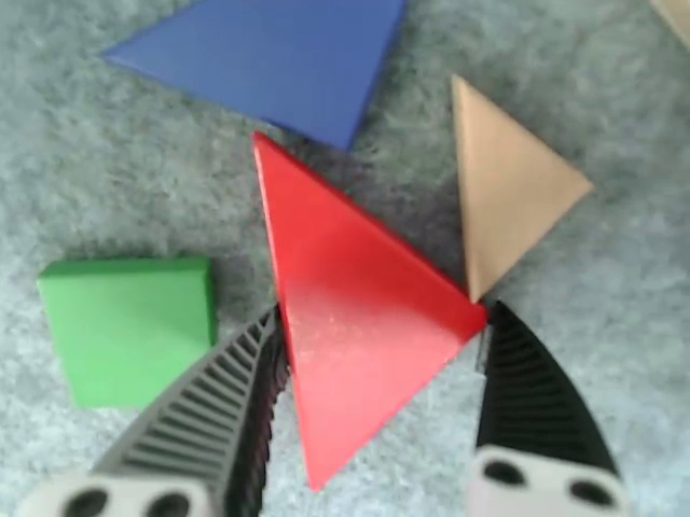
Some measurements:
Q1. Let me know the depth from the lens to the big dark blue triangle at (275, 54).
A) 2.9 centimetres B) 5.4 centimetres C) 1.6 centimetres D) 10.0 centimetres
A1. D

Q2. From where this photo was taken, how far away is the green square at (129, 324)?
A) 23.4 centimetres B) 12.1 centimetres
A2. B

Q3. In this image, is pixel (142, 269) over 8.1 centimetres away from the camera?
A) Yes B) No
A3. A

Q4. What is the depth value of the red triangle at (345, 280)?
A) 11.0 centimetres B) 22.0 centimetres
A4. A

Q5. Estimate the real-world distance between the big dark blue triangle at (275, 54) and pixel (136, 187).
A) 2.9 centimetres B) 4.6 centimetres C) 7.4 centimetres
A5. B

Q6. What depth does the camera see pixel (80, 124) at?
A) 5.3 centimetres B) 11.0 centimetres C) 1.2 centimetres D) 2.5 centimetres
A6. B

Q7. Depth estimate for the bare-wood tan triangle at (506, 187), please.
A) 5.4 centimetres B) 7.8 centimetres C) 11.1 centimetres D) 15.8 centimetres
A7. C

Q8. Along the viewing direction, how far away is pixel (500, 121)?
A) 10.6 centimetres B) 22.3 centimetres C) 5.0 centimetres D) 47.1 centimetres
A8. A

